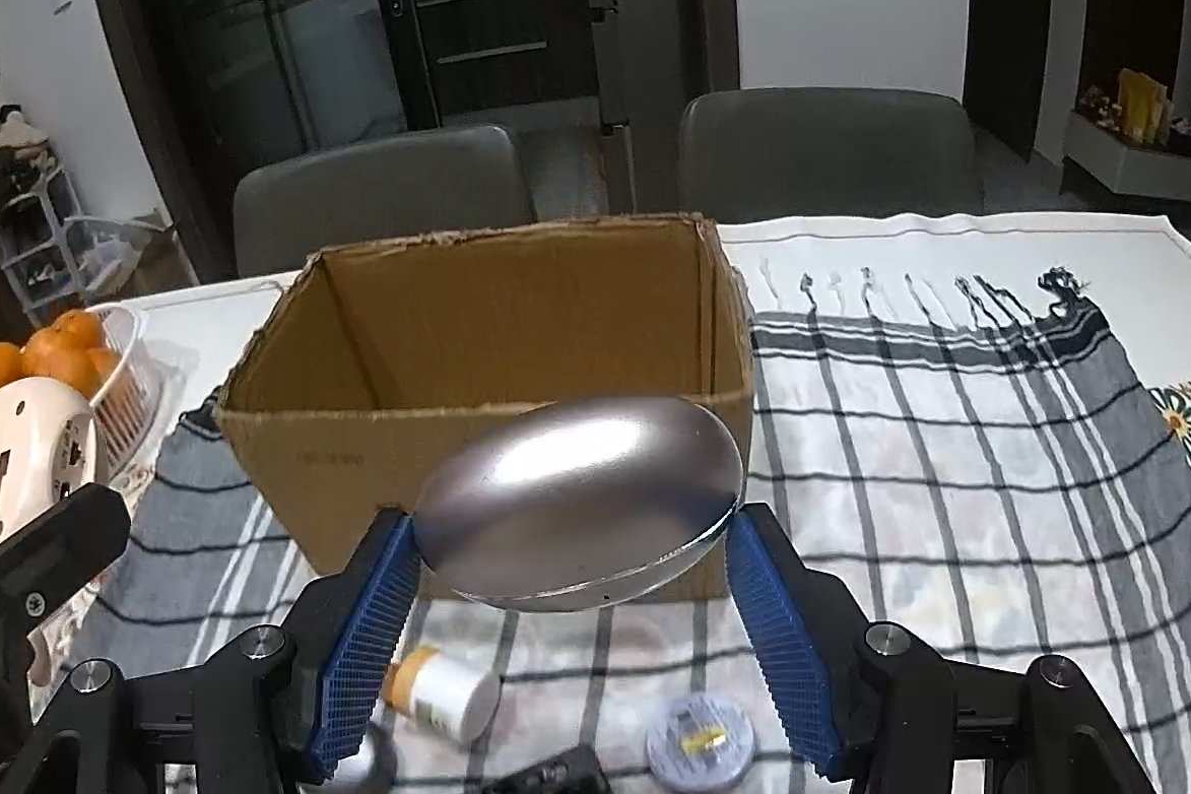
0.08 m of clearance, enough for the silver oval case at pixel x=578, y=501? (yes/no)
yes
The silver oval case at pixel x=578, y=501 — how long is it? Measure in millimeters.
60 mm
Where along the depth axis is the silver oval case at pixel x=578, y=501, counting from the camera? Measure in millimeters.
98 mm
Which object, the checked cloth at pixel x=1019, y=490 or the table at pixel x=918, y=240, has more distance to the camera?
the table
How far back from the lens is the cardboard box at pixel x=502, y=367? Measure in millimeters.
398 mm
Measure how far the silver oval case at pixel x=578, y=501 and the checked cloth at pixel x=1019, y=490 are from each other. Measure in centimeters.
36.6 cm
